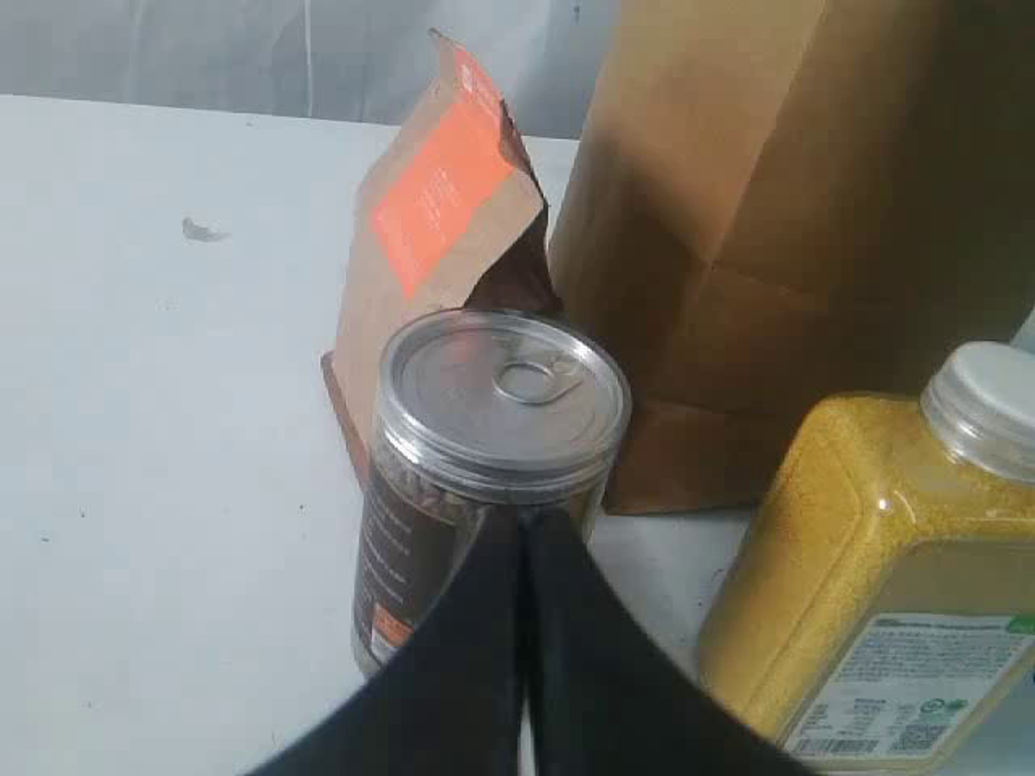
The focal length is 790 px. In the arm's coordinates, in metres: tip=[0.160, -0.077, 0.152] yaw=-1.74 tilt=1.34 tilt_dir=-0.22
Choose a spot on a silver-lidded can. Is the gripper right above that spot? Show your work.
Silver-lidded can: pixel (502, 413)
Going straight down, the gripper lands: below the picture
Error right in the picture ≈ 0.004 m
Error up in the picture ≈ 0.091 m
Picture right, in the arm's axes = (cos(yaw), sin(yaw)) = (cos(-1.74), sin(-1.74)) = (-0.168, -0.986)
Picture up, in the arm's axes = (-sin(yaw), cos(yaw)) = (0.986, -0.168)
Move = error right * picture right + error up * picture up = 0.004 * (-0.168, -0.986) + 0.091 * (0.986, -0.168) = (0.089, -0.019) m
Goal = tip + move = (0.160, -0.077) + (0.089, -0.019) = (0.249, -0.096) m
Length of the move = sqrt(0.089^2 + (-0.019)^2) = 0.091 m
Lined up (within 0.02 m)? 0.091 >= 0.02, so no
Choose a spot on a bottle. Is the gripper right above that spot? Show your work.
Bottle: pixel (867, 631)
Going straight down, the gripper lands: below the picture
Error right in the picture ≈ 0.114 m
Error up in the picture ≈ 0.060 m
Picture right, in the arm's axes = (cos(yaw), sin(yaw)) = (cos(-1.74), sin(-1.74)) = (-0.168, -0.986)
Picture up, in the arm's axes = (-sin(yaw), cos(yaw)) = (0.986, -0.168)
Move = error right * picture right + error up * picture up = 0.114 * (-0.168, -0.986) + 0.060 * (0.986, -0.168) = (0.040, -0.122) m
Goal = tip + move = (0.160, -0.077) + (0.040, -0.122) = (0.200, -0.199) m
Length of the move = sqrt(0.040^2 + (-0.122)^2) = 0.128 m
Lined up (within 0.02 m)? 0.128 >= 0.02, so no
